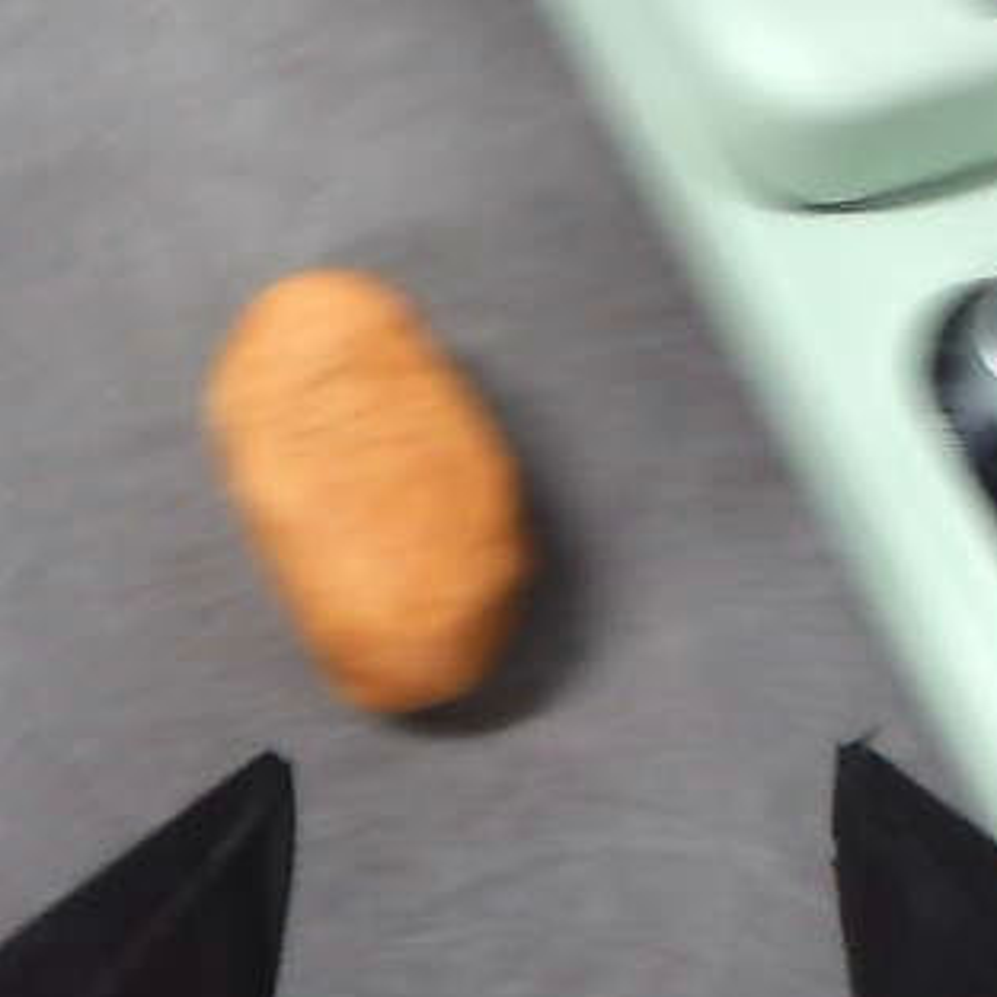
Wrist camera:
<question>Hey, how wide's the orange-brown potato?</question>
<answer>2.0 inches</answer>
<question>Quick one: depth of the orange-brown potato?</question>
<answer>10.6 inches</answer>
<question>Looking at this picture, how long is the orange-brown potato?</question>
<answer>3.5 inches</answer>
